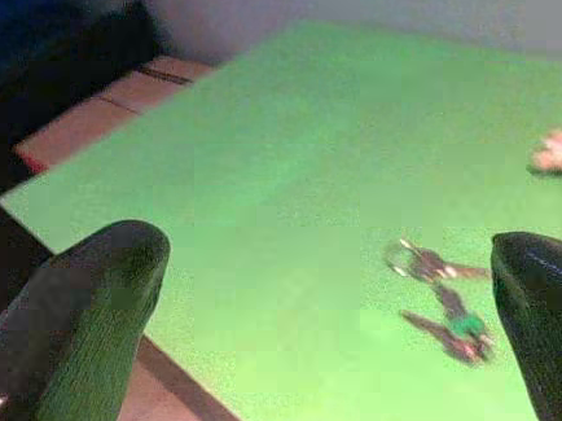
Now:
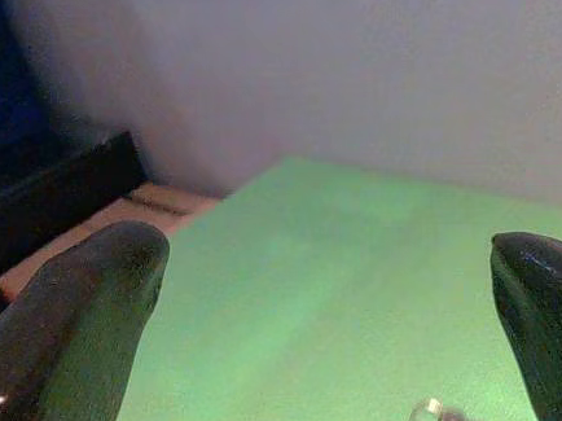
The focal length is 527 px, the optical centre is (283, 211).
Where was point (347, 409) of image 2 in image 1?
[326, 247]
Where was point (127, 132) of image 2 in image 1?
[141, 1]
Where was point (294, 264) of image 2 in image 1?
[292, 120]
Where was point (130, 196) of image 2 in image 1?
[145, 67]
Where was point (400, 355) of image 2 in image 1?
[385, 201]
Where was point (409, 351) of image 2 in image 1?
[395, 198]
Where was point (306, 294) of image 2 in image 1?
[300, 147]
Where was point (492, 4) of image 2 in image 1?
out of view
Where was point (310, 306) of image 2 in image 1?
[302, 157]
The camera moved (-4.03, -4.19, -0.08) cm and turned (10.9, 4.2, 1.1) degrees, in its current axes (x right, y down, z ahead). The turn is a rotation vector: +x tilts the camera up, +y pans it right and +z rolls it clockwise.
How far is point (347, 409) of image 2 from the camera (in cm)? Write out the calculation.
Same point in image 1: (326, 247)
Lens distortion: small
Without the rotation = (326, 247) rotated by (-10.9, -4.2, -1.1) degrees = (290, 350)
Shift in y = 350 − 409 = -59 px
Pixels from centre = 350 − 211 = 139 px
Depth = (focal length × move down − pixels from centre × move ahead) / shift = (527 × (-4.19) − 139 × (-0.08)) / (-59) = (-2208.13 − (-11.12)) / (-59) = -2197.01 / (-59) = 37.2 cm
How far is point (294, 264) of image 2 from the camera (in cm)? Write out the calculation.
Same point in image 1: (292, 120)
Lens distortion: small
Without the rotation = (292, 120) rotated by (-10.9, -4.2, -1.1) degrees = (253, 221)
Shift in y = 221 − 264 = -43 px
Pixels from centre = 221 − 211 = 10 px
Depth = (focal length × move down − pixels from centre × move ahead) / shift = (527 × (-4.19) − 10 × (-0.08)) / (-43) = (-2208.13 − (-0.8)) / (-43) = -2207.33 / (-43) = 51.3 cm
